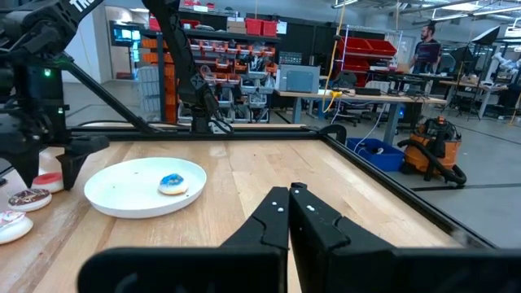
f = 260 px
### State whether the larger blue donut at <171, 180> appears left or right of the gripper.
Left

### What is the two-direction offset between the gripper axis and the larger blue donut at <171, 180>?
0.167 m to the left and 0.157 m down

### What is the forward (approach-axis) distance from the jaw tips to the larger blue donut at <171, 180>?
Around 0.308 m

